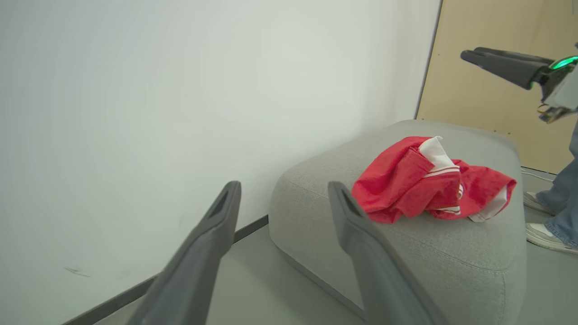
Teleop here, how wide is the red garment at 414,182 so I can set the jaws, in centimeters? 15.6 centimeters
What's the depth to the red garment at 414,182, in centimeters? 39.9 centimeters
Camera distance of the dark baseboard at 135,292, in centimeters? 65.1 centimeters
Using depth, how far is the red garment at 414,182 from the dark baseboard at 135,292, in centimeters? 82.6 centimeters
